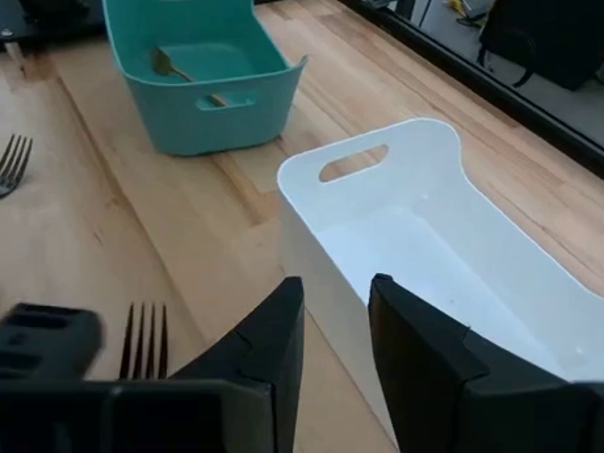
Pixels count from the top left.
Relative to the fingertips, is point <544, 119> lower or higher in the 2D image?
Higher
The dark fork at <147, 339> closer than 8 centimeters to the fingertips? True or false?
False
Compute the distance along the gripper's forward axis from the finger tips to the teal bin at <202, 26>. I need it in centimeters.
41.2 centimeters
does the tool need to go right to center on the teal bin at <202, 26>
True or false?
False
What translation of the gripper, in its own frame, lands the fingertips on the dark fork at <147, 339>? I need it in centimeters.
10.2 centimeters left, 10.3 centimeters down, 11.9 centimeters forward
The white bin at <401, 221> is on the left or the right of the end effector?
Right
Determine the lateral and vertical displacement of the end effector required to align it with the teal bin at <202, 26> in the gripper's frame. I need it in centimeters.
11.7 centimeters left, 8.8 centimeters up
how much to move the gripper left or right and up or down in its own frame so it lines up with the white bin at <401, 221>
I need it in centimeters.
6.9 centimeters right, 6.5 centimeters down
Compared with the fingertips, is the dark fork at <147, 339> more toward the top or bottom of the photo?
Bottom
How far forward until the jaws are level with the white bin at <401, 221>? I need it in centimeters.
21.9 centimeters
